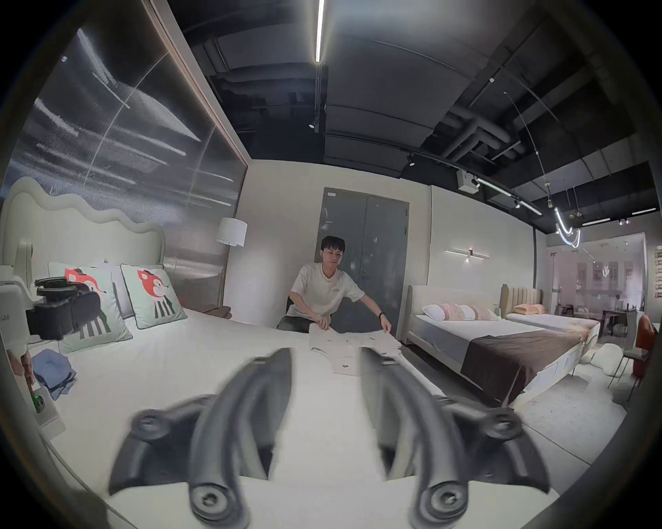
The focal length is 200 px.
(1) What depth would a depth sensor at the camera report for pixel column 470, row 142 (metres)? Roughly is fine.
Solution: 2.3
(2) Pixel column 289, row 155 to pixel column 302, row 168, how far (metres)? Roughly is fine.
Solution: 0.4
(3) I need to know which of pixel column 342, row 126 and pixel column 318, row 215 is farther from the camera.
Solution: pixel column 318, row 215
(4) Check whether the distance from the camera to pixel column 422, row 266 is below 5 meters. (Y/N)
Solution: Y
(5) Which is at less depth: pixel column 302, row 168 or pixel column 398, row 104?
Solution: pixel column 398, row 104
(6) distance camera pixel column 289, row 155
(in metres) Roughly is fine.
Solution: 3.0
